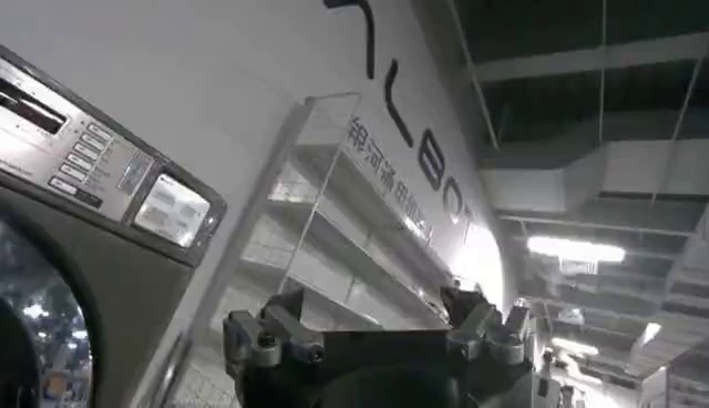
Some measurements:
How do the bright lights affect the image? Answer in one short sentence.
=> The bright lights are overexposed, leaving glowing white patches in the picture.
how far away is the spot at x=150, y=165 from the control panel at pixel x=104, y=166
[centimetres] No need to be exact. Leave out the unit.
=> 7
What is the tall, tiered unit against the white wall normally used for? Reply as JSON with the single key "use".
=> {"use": "storing or displaying items"}
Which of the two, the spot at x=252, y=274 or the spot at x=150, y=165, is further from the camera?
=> spot at x=252, y=274
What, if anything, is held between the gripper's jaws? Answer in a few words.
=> Nothing, it's empty.
